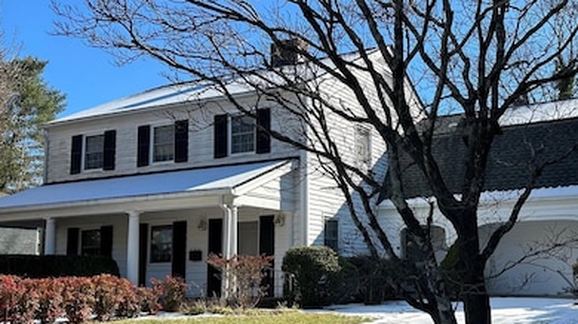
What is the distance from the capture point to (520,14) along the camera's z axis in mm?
5342

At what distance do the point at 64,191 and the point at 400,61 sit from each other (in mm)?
18183

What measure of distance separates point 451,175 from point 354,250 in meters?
4.78

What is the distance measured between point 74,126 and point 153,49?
18.3 metres

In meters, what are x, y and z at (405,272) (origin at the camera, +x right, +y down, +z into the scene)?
(0.85, 0.81, 4.64)

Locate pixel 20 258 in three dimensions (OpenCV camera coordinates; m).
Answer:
(-7.34, 2.67, 18.60)

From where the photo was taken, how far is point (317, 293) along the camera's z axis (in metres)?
16.3

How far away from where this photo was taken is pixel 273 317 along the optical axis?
13.4m

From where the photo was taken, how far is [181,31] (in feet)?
19.0

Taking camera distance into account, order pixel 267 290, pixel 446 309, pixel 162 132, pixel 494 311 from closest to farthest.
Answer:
pixel 446 309 → pixel 494 311 → pixel 267 290 → pixel 162 132

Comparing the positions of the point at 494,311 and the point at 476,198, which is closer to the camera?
the point at 476,198

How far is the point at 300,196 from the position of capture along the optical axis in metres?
18.5

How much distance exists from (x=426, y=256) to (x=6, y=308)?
383 inches

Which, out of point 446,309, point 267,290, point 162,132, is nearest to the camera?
point 446,309

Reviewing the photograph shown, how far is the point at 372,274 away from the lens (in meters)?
5.05

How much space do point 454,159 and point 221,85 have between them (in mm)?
11473

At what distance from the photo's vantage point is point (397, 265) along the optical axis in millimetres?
4666

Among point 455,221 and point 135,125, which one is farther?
point 135,125

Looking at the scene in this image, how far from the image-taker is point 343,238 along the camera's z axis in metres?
19.7

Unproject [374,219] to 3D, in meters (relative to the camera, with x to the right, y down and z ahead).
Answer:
(0.65, 0.44, 4.85)

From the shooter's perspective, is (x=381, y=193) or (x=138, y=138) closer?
(x=381, y=193)

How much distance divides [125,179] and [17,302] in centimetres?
908

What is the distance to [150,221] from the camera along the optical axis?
20892mm
